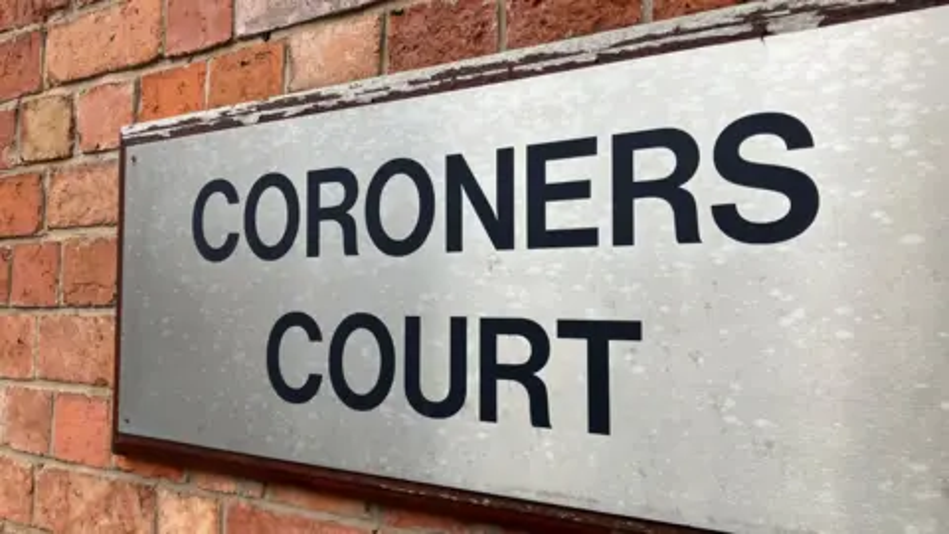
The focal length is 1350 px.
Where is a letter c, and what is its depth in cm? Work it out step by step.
Pixel: (275, 358)
Opposite edges: (291, 313), (291, 402)
Span in the image = 402 - 313 = 89 px
Real span ≈ 7.5 cm
Distance from the camera = focal length * real span / span in the image = 1350 * 7.5 / 89 = 113.8 cm
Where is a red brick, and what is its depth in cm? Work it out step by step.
Pixel: (317, 501)
Opposite edges: (267, 491), (368, 513)
Span in the image = sqrt((368 - 267)^2 + (513 - 491)^2) = 103 px
Real span ≈ 8.8 cm
Distance from the camera = focal length * real span / span in the image = 1350 * 8.8 / 103 = 115.3 cm
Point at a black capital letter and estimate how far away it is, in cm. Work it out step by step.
Pixel: (766, 180)
Opposite edges: (760, 113), (770, 244)
Span in the image = sqrt((770 - 760)^2 + (244 - 113)^2) = 131 px
Real span ≈ 9.0 cm
Distance from the camera = focal length * real span / span in the image = 1350 * 9.0 / 131 = 92.7 cm
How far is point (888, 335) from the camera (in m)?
0.888
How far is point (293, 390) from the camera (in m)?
1.143
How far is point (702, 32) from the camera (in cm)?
95.7
